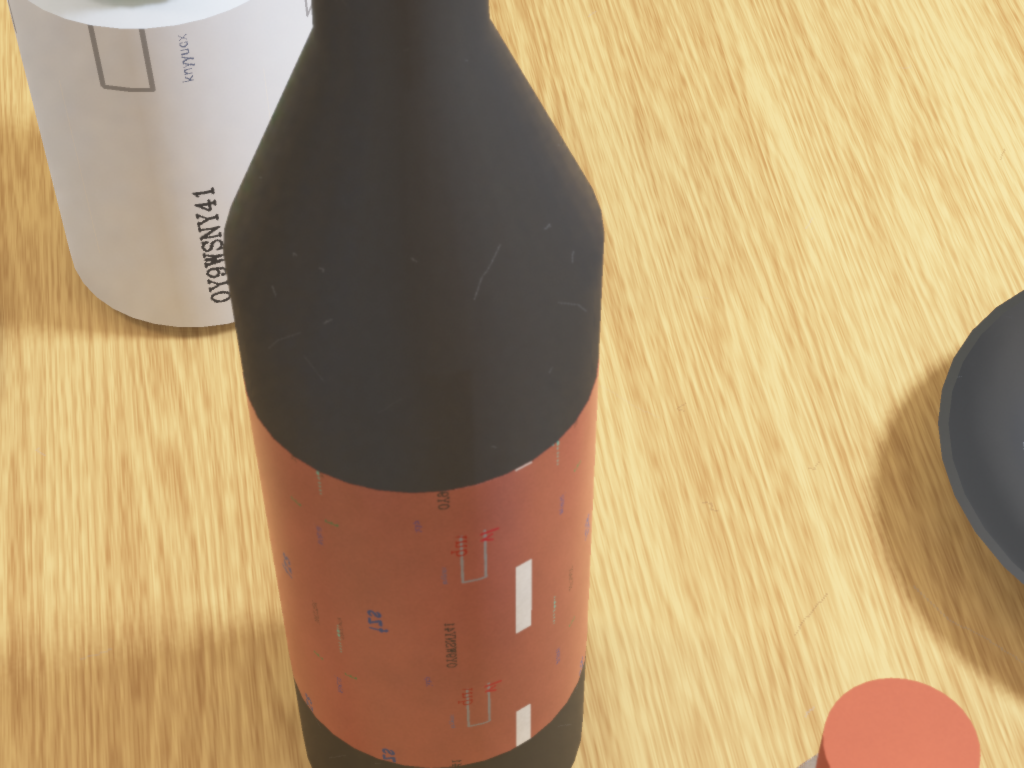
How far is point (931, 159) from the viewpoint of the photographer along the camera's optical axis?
0.675 m

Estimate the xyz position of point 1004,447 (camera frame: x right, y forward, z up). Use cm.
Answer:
(14.6, 58.1, -1.9)

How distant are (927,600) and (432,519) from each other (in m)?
0.208

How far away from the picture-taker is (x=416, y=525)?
0.403m

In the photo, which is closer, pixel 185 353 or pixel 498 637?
pixel 498 637

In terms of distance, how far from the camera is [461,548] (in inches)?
16.17

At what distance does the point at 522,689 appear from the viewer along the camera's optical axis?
464 mm

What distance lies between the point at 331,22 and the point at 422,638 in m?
0.153

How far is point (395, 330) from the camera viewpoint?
0.363 metres

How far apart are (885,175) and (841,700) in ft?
1.058

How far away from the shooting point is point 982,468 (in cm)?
56.9

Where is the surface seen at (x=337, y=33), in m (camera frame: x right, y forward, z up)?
(-0.030, 0.338, 0.060)

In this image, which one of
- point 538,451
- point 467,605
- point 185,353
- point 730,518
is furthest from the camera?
point 185,353

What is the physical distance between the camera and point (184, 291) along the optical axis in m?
0.606

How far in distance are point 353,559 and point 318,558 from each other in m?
0.011

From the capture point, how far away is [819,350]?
61.9cm

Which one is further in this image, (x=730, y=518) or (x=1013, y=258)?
(x=1013, y=258)

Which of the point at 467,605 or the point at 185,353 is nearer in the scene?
the point at 467,605

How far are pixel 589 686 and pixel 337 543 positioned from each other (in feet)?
0.479

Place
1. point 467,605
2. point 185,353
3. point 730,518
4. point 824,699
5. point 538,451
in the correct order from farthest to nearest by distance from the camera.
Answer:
1. point 185,353
2. point 730,518
3. point 824,699
4. point 467,605
5. point 538,451

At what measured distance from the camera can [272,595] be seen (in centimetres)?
55.9

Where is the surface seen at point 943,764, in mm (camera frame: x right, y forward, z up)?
(82, 374, -72)
